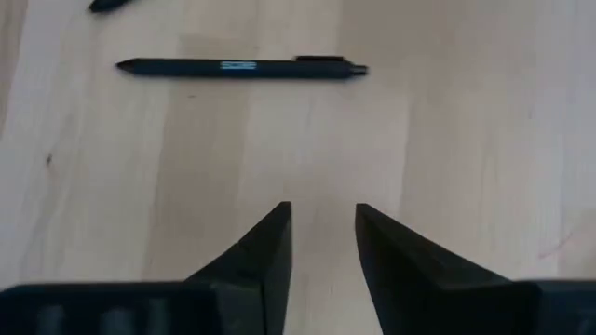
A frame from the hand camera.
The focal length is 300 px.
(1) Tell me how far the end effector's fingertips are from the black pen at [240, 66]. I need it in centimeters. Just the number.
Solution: 10.8
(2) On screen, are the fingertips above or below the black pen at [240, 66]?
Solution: below
